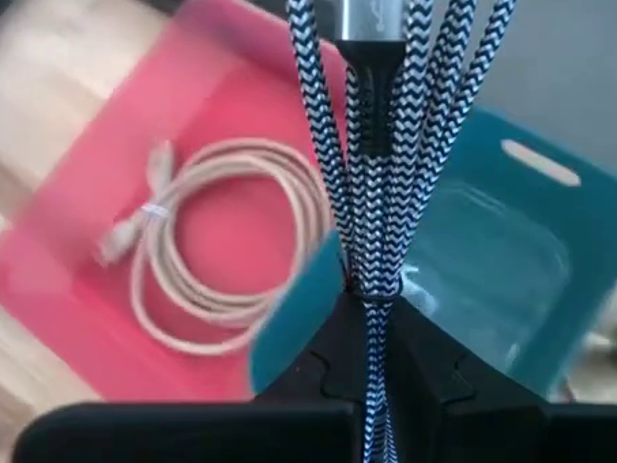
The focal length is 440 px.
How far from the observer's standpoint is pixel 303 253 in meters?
0.304

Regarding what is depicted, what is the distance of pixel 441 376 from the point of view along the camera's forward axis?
2.57 inches

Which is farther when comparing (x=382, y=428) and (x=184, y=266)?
(x=184, y=266)

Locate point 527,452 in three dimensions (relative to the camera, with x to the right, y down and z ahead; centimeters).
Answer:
(2.0, 2.0, 3.8)

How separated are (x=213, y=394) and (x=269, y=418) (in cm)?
30.1

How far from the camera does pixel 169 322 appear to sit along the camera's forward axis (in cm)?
33.4

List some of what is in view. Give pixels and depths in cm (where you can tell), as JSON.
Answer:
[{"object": "teal bin", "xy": [535, 263], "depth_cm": 28.9}, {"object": "silver plug", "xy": [371, 22], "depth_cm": 7.8}, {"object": "bundled black-and-white braided USB cable", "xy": [364, 153]}, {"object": "beige cable coil", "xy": [215, 243]}]

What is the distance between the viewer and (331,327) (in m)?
0.085

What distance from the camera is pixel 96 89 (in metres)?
0.410

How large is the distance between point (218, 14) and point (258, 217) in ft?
0.497

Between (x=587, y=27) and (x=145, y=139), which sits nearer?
(x=145, y=139)

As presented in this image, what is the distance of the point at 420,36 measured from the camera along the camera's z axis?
0.078 metres

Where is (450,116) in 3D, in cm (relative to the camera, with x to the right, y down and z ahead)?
(2.7, -2.2, 8.5)

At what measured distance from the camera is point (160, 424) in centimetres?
3.6

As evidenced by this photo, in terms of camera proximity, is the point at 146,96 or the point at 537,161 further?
the point at 146,96

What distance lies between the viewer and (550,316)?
0.270 m

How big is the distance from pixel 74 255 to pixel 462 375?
352 millimetres

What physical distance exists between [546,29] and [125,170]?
138.9cm
